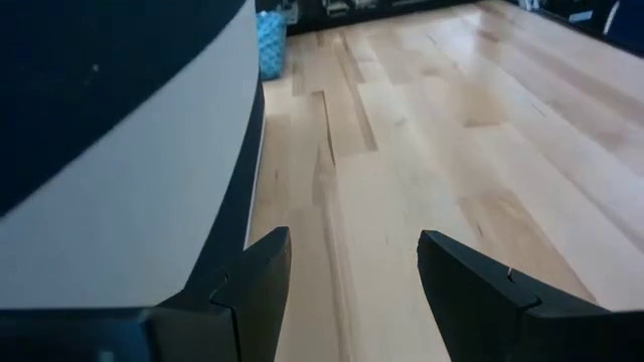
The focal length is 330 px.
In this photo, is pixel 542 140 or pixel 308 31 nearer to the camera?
pixel 542 140

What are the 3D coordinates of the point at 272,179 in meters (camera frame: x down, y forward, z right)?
(-0.004, 0.297, -0.048)

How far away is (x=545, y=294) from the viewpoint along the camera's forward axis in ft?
0.21

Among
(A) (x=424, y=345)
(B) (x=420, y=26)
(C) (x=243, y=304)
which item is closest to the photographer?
(C) (x=243, y=304)

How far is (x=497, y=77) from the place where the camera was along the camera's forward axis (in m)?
0.38

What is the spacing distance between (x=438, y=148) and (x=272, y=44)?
0.34 metres

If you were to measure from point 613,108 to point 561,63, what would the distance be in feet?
0.36

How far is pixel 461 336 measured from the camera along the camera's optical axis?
7.9cm

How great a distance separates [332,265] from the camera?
0.22 meters

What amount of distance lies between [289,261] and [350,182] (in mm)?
181

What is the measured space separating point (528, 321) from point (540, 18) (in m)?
0.62

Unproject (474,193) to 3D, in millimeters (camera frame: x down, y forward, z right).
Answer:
(7, 246, 113)

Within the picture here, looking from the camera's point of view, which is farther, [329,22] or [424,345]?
[329,22]

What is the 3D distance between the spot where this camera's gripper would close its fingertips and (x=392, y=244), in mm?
121

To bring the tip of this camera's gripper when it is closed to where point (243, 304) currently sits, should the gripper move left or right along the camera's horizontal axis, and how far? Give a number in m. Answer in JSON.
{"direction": "left", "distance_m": 0.026}

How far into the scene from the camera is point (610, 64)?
0.37 m

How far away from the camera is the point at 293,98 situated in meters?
0.42

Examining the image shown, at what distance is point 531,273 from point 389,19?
1.817 ft

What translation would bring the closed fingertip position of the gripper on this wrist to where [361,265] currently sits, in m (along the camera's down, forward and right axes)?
(0.035, 0.104, 0.014)

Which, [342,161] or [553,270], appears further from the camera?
[342,161]

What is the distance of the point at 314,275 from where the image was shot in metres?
0.21

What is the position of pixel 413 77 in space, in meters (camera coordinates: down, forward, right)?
(-0.134, 0.411, 0.111)

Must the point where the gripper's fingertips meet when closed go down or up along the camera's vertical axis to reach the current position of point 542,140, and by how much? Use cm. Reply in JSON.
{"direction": "up", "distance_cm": 5.7}

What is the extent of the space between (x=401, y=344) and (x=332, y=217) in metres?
0.10

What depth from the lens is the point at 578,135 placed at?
0.28m

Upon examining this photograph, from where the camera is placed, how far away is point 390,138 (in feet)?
1.04

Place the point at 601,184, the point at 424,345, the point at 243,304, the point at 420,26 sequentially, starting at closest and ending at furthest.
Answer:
the point at 243,304
the point at 424,345
the point at 601,184
the point at 420,26
